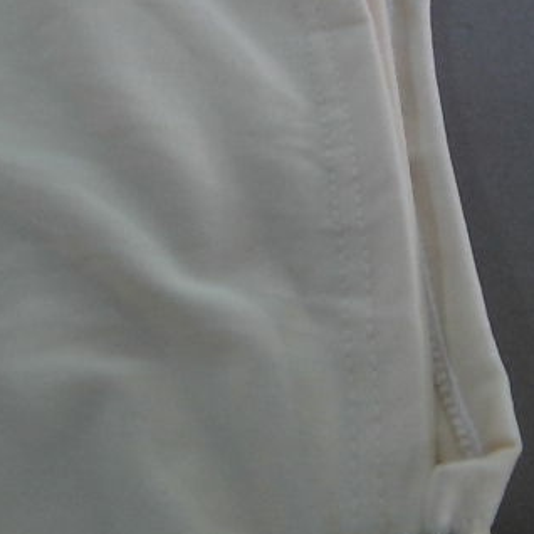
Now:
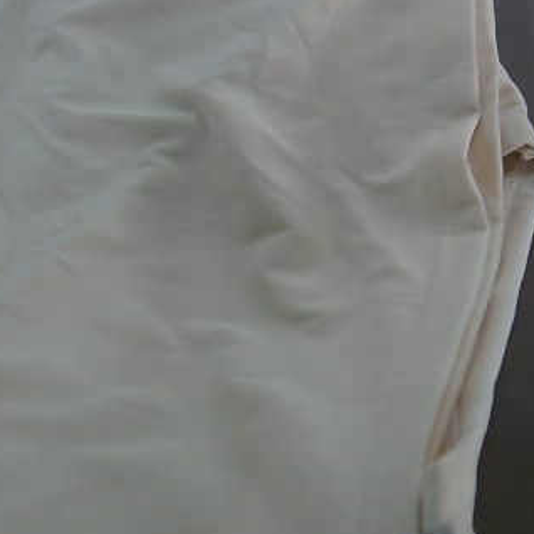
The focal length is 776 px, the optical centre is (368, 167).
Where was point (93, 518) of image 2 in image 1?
out of view
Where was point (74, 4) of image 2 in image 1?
out of view
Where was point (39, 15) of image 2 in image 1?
out of view
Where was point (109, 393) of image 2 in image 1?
out of view
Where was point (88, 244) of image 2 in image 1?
out of view
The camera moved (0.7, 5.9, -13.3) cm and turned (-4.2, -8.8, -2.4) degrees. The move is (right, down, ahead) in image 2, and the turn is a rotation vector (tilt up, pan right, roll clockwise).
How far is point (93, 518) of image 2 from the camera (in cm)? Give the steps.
In image 1: out of view, so can't triangulate
Estimated depth ≈ 25.4 cm
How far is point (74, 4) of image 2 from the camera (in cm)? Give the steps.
In image 1: out of view, so can't triangulate
Estimated depth ≈ 35.6 cm
